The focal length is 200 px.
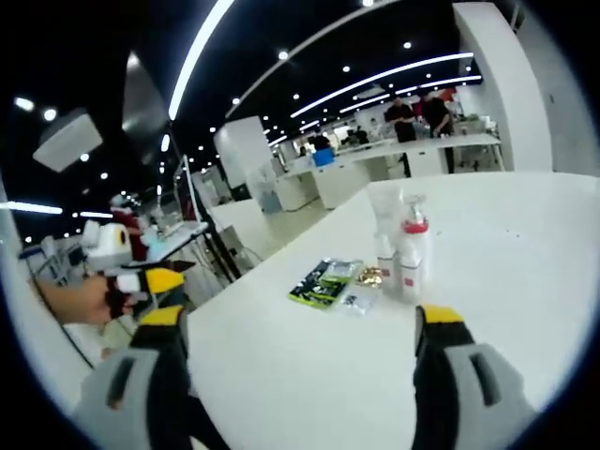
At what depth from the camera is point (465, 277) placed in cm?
25.4

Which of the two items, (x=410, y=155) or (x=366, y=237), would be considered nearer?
(x=366, y=237)

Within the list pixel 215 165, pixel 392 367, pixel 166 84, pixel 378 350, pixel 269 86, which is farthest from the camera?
pixel 215 165

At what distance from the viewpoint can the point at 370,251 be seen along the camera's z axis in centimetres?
46.8

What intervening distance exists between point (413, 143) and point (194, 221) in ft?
9.442

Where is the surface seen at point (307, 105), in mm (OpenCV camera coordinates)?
(147, -3267, 4780)

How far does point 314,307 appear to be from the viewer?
0.359 meters

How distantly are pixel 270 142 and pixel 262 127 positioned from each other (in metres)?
0.453

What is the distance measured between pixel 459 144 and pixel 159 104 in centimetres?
240.8

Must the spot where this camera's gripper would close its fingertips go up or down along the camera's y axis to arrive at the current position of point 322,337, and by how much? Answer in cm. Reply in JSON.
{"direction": "down", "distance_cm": 13.5}

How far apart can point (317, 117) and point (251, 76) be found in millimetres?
2647

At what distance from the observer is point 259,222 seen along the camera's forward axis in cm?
216.9

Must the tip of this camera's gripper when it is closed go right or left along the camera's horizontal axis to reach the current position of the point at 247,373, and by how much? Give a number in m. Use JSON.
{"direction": "left", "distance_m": 0.102}

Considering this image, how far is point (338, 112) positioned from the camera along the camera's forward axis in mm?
5080

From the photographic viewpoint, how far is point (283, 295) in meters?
0.429

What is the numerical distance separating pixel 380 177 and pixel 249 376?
3.297 metres

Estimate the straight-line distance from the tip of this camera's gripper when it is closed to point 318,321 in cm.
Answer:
23.2

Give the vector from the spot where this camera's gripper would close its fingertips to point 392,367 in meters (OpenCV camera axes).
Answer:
(0.108, 0.136, 0.057)

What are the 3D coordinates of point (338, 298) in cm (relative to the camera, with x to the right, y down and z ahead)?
(7.2, 14.8, 35.8)

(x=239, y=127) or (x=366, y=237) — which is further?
(x=239, y=127)

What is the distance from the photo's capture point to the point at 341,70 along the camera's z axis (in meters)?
3.358

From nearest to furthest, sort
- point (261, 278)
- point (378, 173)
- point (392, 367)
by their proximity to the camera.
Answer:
point (392, 367), point (261, 278), point (378, 173)

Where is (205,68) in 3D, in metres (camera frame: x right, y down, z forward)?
(-1.444, -2.315, 2.001)

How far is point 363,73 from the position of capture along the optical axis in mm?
3594

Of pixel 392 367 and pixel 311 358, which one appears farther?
pixel 311 358

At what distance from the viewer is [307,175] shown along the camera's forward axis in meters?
3.951

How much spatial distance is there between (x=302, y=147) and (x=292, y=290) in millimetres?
4846
